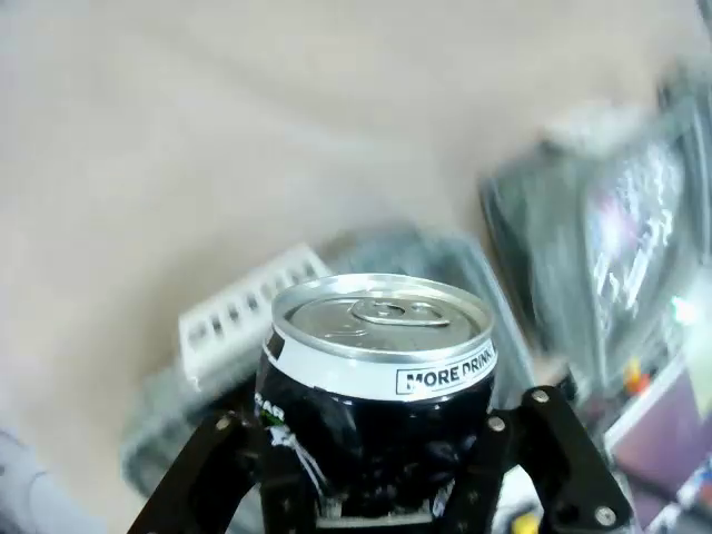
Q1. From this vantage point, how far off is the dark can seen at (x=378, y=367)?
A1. approximately 93 mm

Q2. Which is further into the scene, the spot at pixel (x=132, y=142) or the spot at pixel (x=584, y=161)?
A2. the spot at pixel (x=584, y=161)

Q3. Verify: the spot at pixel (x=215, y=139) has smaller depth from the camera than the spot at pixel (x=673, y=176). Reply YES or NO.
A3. YES

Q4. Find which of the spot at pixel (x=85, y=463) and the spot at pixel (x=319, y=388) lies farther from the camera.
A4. the spot at pixel (x=85, y=463)

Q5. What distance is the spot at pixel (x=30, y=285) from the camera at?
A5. approximately 233 mm

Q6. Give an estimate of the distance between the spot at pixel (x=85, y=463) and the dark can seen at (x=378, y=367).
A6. approximately 327 mm

